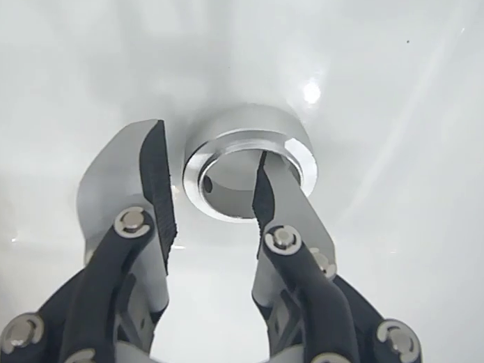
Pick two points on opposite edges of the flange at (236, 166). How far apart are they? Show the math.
Physical size ≈ 4.9 cm
Edge pixels: (184, 190), (306, 135)
Size in the image = √((306 - 184)² + (190 - 135)²) = 134 px
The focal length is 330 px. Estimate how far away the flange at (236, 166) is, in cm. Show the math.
Depth = focal length × physical size / size in the image = 330 × 4.9 / 134 = 12.1 cm
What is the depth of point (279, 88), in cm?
11.3
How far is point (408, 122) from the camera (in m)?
0.123
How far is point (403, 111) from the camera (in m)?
0.119
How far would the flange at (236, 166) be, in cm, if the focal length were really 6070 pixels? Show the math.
Depth = focal length × physical size / size in the image = 6070 × 4.9 / 134 = 222.0 cm
